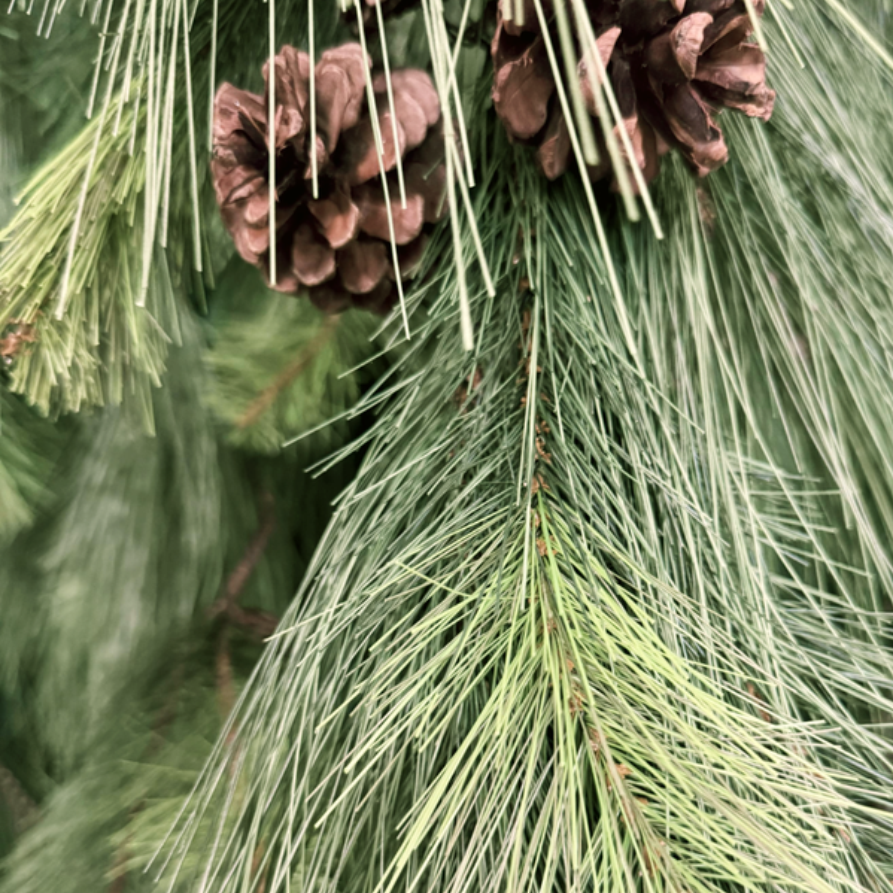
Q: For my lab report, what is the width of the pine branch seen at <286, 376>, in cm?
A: 0.5 centimeters
